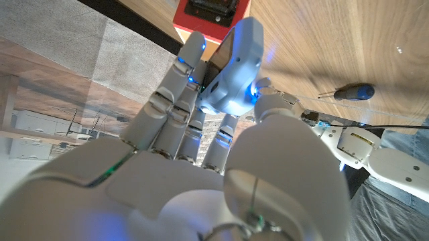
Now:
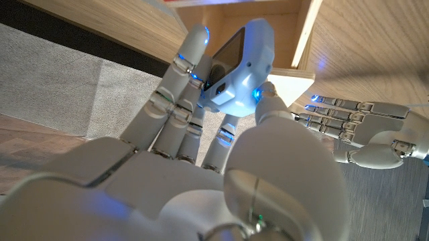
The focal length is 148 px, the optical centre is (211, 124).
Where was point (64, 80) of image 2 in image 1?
[75, 29]
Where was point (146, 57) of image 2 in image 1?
[141, 20]
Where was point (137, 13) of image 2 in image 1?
out of view
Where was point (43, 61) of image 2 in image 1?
[58, 9]
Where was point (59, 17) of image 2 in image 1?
out of view
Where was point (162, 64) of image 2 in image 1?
[155, 29]
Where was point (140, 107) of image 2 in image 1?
[135, 63]
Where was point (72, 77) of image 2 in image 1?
[81, 27]
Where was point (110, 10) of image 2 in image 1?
out of view
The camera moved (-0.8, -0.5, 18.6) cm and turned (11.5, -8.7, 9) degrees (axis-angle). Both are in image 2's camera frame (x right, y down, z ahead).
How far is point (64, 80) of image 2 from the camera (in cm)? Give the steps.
Match in image 1: (75, 29)
Lens distortion: small, but non-square pixels can throw off triangulation
Depth by eye ≈ 36.2 cm
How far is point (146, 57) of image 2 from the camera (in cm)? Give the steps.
Match in image 1: (141, 20)
Lens distortion: small, but non-square pixels can throw off triangulation
Depth by eye ≈ 47.9 cm
